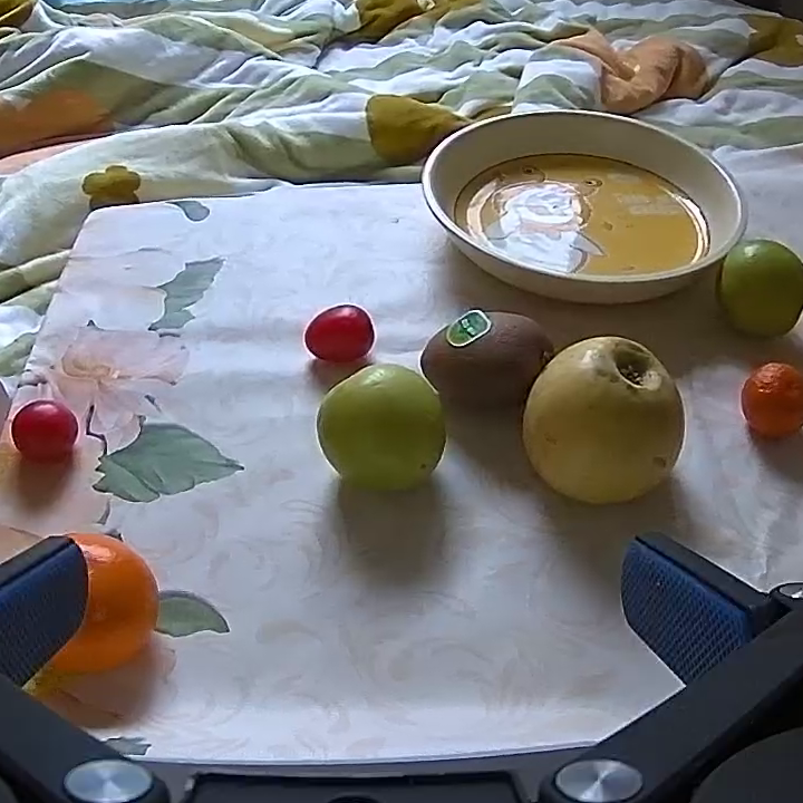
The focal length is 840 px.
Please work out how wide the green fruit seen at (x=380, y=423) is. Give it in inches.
~2.1in.
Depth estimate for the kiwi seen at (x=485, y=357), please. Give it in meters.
~0.369m.
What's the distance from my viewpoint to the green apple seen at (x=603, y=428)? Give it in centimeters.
~32.1cm.
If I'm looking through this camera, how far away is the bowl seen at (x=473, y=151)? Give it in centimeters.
~53.6cm.
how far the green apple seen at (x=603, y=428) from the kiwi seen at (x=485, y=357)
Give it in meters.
~0.069m.
